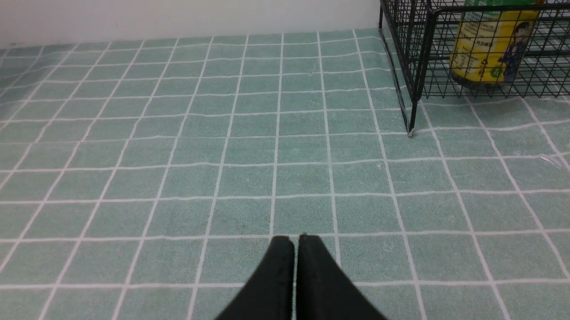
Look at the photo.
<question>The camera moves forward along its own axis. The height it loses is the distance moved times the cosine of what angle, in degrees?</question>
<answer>49 deg.</answer>
